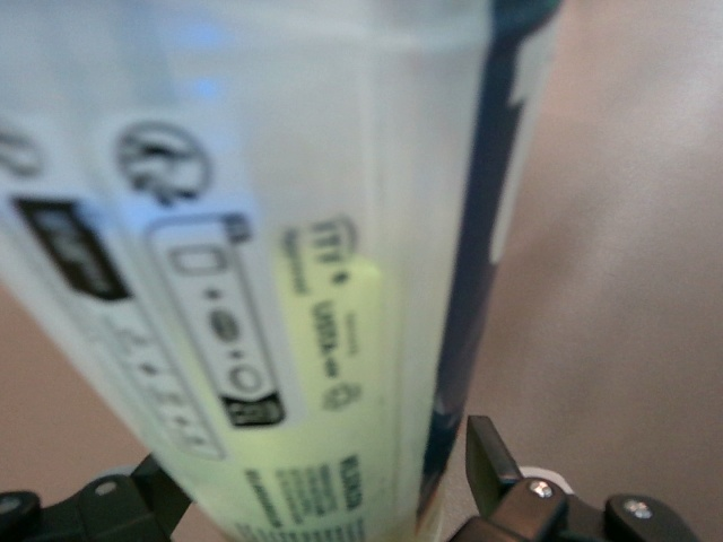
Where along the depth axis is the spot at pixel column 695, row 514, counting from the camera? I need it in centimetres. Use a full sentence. The spot at pixel column 695, row 514 appears at a camera distance of 18.2 cm.
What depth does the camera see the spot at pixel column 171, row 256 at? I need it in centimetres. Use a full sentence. The camera sees the spot at pixel column 171, row 256 at a depth of 6.9 cm.
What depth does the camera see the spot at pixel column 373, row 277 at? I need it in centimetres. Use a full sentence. In this image, the depth of the spot at pixel column 373, row 277 is roughly 7.9 cm.
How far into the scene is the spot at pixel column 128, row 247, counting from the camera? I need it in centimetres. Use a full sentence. Looking through the camera, the spot at pixel column 128, row 247 is about 6.9 cm away.
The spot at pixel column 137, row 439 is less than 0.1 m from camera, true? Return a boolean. False
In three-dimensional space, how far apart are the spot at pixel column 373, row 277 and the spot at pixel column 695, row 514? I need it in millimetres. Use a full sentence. The distance separating the spot at pixel column 373, row 277 and the spot at pixel column 695, row 514 is roughly 197 mm.
